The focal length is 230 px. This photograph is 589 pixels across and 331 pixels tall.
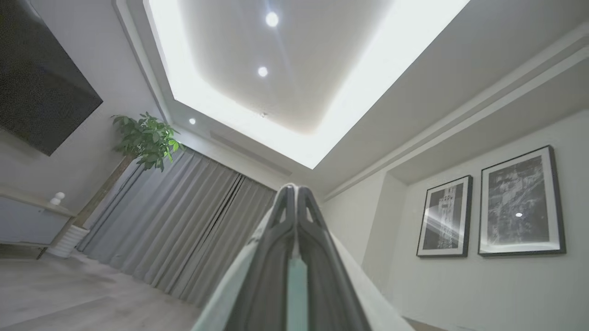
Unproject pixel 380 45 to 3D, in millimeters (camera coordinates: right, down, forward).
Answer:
(634, -956, 1632)

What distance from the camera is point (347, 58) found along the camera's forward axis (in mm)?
1820

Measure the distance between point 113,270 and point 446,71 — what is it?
4.166 metres

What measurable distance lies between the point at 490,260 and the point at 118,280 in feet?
11.660

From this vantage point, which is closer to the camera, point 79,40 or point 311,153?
point 79,40

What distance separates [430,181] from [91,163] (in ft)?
12.085

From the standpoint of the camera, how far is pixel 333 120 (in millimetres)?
2466

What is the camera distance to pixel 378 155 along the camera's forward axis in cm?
252.5

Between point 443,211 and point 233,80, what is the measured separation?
2.467 m

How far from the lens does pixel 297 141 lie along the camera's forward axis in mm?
3067

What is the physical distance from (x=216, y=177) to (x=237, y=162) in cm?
43.5

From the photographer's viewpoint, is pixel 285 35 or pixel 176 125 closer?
pixel 285 35

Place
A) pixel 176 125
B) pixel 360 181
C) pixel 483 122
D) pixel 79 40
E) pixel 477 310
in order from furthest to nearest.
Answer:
1. pixel 176 125
2. pixel 360 181
3. pixel 79 40
4. pixel 483 122
5. pixel 477 310

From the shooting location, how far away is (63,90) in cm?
178.6

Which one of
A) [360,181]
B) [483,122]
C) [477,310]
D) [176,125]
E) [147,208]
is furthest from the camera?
[176,125]

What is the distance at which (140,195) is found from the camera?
3.389 metres

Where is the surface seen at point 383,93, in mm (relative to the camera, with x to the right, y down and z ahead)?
(738, -681, 1859)

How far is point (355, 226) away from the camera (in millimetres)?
2430

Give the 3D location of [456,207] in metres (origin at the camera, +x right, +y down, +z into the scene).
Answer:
(1.187, 0.237, 1.614)

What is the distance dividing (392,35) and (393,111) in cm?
62.6

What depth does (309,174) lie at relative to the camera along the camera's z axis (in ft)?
11.731

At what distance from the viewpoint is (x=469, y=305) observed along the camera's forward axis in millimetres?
1223

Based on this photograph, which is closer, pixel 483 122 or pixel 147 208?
pixel 483 122
